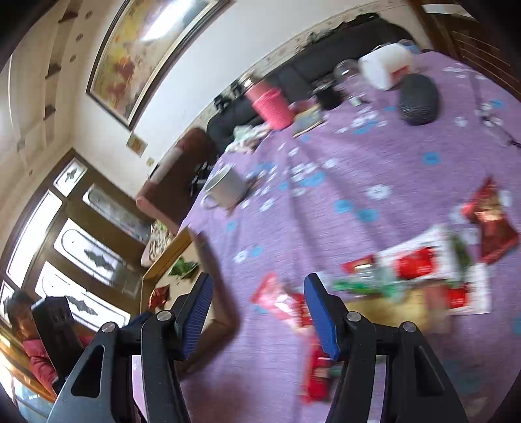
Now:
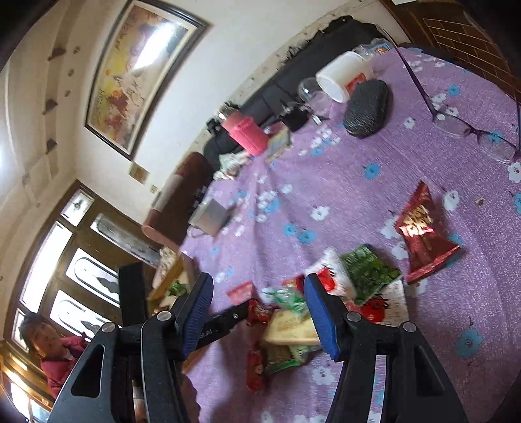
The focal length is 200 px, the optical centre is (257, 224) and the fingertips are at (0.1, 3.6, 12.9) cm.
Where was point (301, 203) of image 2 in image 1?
[353, 180]
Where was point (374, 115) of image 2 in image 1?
[429, 106]
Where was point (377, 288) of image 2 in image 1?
[463, 272]
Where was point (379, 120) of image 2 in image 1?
[433, 112]
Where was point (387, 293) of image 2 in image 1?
[471, 276]
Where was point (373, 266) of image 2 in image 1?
[461, 248]
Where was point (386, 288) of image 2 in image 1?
[469, 271]
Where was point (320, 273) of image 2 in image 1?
[412, 254]
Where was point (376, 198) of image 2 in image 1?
[441, 184]
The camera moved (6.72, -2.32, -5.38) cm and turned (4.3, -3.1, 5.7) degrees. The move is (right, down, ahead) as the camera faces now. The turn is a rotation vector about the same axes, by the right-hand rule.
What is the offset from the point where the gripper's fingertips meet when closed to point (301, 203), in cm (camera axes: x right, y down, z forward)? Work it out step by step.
Match in image 1: (353, 180)
Lens distortion: too large to triangulate
Estimated depth: about 28.8 cm
Right of the camera: about 6.5 cm
Down from the camera: about -3.0 cm
Offset = (right, down, depth) - fingertips = (6.5, -3.0, 28.8) - (0.1, 3.6, 12.9) = (6.4, -6.6, 15.9) cm
Between the fingers? no
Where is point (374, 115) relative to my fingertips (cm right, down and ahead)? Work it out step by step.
Match in image 1: (429, 106)
Lens distortion: too large to triangulate
Estimated depth: about 21.4 cm
Right of the camera: about 16.5 cm
Down from the camera: about -15.2 cm
Offset = (right, down, depth) - fingertips = (16.5, -15.2, 21.4) - (0.1, 3.6, 12.9) = (16.4, -18.8, 8.5) cm
Between the fingers? no
